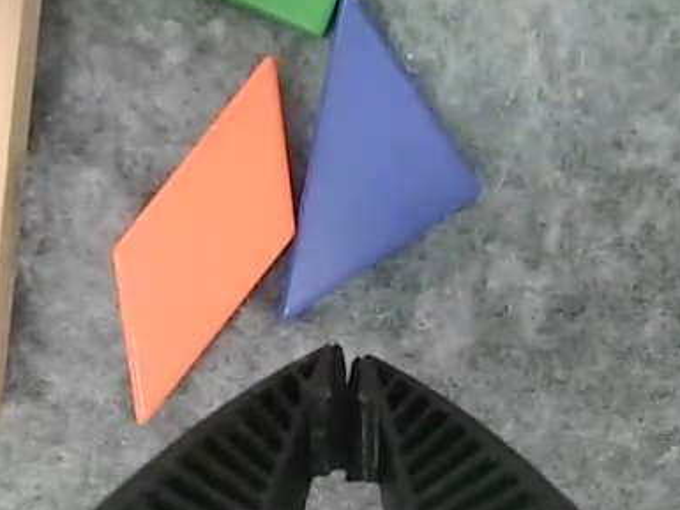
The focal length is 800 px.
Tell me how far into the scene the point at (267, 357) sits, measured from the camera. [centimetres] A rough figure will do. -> It's roughly 17 centimetres from the lens.
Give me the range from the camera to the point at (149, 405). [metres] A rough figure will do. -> Maybe 0.16 metres.
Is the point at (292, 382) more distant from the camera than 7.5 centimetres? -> Yes
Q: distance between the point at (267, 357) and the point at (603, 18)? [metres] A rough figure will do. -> The distance is about 0.10 metres.
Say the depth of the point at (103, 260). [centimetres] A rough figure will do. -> It's about 17 centimetres away.
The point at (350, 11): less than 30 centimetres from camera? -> Yes
